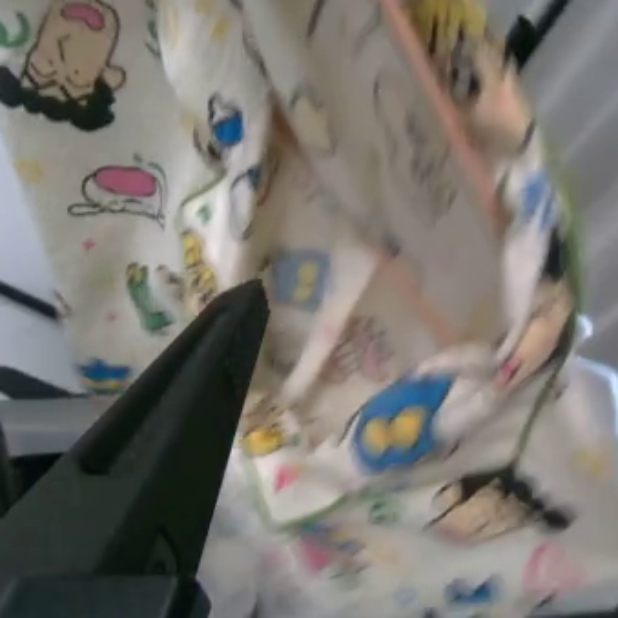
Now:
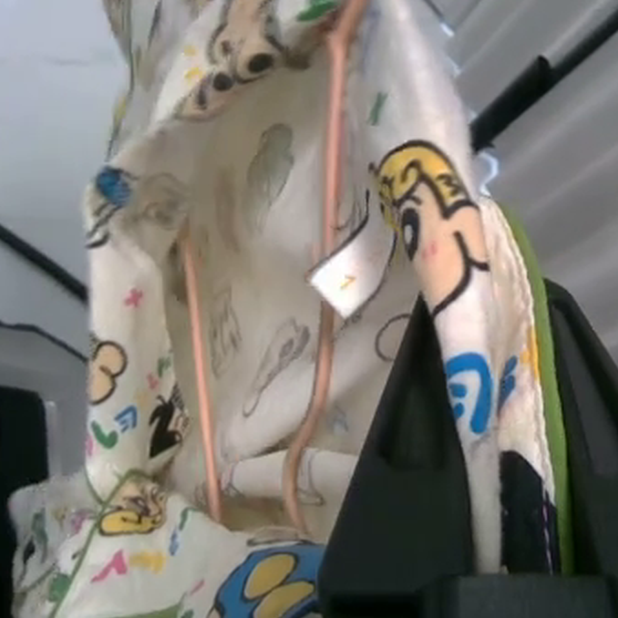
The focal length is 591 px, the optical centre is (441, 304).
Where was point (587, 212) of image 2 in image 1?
[606, 164]
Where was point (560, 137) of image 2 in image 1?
[562, 96]
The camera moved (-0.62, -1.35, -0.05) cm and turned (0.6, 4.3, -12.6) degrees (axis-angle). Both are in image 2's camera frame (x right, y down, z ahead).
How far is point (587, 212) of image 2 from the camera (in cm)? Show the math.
In image 1: (606, 164)
Lens distortion: small
Corrected for the turn = (606, 164) rotated by (-0.6, -4.3, 12.6) degrees = (584, 207)
Shift in y = 207 - 212 = -5 px, too small to triangulate
Estimated depth ≈ 145.7 cm
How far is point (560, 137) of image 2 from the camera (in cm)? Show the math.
In image 1: (562, 96)
Lens distortion: small
Corrected for the turn = (562, 96) rotated by (-0.6, -4.3, 12.6) degrees = (557, 132)
Shift in y = 132 - 137 = -5 px, too small to triangulate
Estimated depth ≈ 153.4 cm
